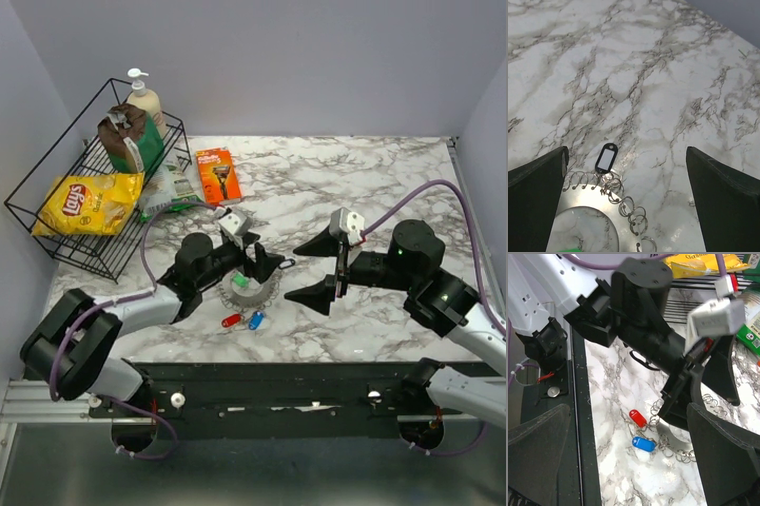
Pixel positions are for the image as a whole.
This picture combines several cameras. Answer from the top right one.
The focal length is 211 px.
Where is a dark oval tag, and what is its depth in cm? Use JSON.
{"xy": [606, 158], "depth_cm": 29.1}
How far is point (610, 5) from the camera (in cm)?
49.3
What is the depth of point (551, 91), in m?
0.33
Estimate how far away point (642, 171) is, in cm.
29.4
